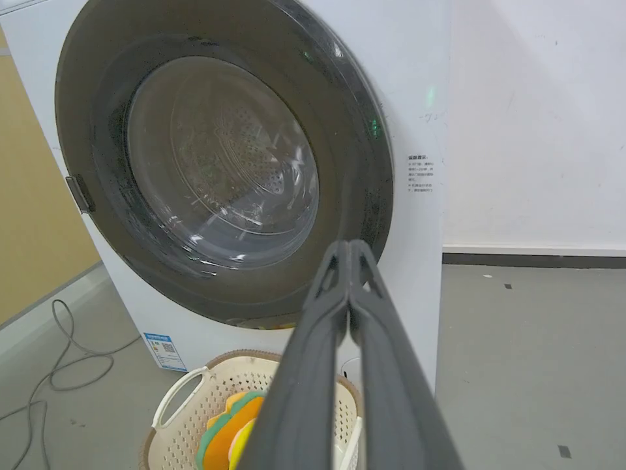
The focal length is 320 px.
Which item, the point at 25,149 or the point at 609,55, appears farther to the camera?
the point at 25,149

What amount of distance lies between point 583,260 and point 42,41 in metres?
1.251

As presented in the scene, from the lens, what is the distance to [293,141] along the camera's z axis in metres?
0.453

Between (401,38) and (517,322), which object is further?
(517,322)

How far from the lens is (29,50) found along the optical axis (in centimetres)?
46.2

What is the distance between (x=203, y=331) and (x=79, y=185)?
1.083 feet

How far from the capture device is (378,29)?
0.320 m

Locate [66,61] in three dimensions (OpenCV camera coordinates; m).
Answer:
(-0.310, -0.218, 0.416)

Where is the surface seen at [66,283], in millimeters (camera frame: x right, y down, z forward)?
(-820, 162, 1121)

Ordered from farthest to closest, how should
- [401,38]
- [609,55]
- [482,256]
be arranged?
[482,256], [609,55], [401,38]

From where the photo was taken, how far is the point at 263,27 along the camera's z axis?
12.75 inches

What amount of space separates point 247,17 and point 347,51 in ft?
0.347

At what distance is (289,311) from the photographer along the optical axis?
492 millimetres

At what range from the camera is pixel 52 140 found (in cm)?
52.4

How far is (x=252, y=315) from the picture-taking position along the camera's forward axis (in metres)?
0.522

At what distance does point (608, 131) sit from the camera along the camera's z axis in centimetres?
67.7

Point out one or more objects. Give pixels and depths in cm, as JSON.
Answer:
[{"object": "white wall", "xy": [579, 131], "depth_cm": 69.4}]

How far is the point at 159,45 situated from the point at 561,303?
0.983 meters
